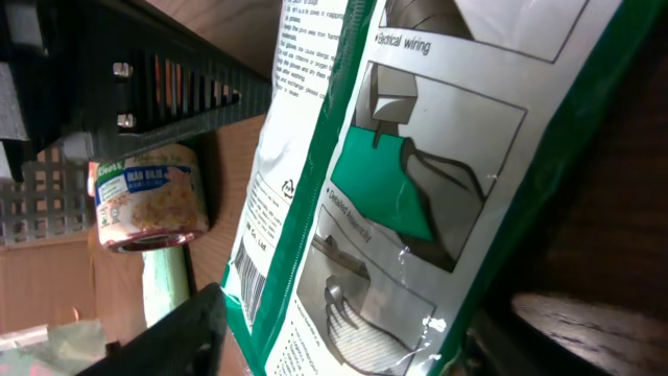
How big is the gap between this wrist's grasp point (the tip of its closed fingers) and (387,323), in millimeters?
16

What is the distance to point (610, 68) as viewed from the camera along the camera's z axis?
6.3 cm

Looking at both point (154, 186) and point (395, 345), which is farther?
point (154, 186)

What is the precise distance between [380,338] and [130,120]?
0.14m

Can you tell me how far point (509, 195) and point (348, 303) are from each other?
0.06m

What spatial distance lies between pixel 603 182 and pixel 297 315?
0.335 feet

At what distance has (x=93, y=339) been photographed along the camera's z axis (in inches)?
36.43

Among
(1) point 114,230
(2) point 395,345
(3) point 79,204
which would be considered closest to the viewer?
(2) point 395,345

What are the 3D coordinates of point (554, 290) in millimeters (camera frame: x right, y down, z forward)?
(53, 25, 80)

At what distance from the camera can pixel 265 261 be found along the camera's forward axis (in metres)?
0.15

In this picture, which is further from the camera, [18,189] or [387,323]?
[18,189]

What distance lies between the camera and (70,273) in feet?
2.96

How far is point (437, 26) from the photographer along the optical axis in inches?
3.07

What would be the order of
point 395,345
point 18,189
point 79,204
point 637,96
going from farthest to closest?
point 79,204 > point 18,189 > point 395,345 > point 637,96

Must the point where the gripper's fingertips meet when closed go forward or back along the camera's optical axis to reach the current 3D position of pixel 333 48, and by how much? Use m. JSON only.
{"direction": "forward", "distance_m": 0.024}

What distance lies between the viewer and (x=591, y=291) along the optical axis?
7.4 cm

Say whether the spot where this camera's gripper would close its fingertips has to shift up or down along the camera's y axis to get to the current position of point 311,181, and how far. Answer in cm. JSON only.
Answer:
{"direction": "up", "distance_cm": 3.7}

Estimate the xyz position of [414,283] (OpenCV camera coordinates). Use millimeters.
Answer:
(21, 24, 85)

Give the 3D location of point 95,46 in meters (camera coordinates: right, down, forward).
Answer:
(-0.090, -0.053, 0.128)

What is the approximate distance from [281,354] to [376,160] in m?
0.09

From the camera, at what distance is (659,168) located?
6.5 cm

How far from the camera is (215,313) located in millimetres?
86

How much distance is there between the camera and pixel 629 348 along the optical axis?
2.73 inches

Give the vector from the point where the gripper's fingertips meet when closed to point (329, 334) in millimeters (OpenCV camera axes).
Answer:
(0, 14, 16)

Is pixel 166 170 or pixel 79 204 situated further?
pixel 79 204

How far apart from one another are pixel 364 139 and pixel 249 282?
0.326 ft

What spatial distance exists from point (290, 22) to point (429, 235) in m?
0.11
